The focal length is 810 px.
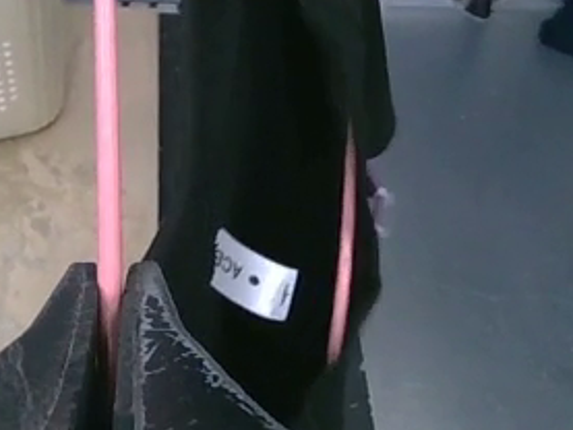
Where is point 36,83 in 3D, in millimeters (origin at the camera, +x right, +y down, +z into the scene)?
(-207, -108, 641)

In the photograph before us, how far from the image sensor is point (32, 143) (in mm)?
688

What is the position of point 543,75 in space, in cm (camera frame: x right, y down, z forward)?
(25.2, -14.1, 83.9)

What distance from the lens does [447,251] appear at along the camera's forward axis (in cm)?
69.0

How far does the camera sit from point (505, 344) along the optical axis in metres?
0.647

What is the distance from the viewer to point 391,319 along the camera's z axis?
0.643 metres

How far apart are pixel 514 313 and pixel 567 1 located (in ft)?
1.247

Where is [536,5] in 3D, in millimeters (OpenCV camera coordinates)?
(266, -227, 898)

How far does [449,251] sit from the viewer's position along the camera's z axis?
0.691 meters

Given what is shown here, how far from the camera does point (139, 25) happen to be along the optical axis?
2.643 feet

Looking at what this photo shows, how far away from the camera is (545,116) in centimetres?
80.4

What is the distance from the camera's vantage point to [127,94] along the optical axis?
0.746 m

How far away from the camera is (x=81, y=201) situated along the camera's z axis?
2.176ft

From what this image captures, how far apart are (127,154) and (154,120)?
0.158 feet
